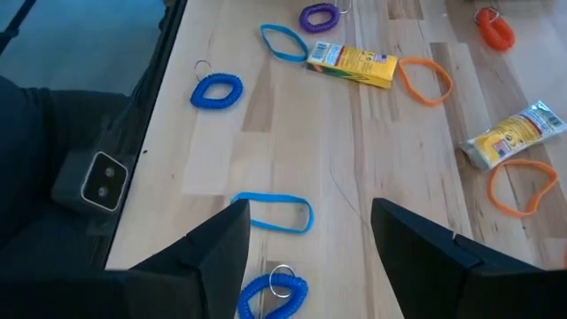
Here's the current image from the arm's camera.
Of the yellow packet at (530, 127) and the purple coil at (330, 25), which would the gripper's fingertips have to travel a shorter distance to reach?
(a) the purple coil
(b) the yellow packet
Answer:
b
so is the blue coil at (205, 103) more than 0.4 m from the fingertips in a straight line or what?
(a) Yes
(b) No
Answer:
b
